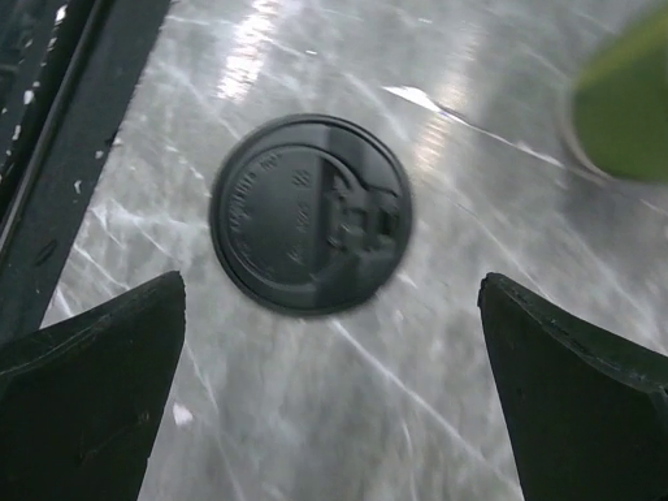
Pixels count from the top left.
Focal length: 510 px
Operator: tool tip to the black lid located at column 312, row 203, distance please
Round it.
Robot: Approximately 8 centimeters.
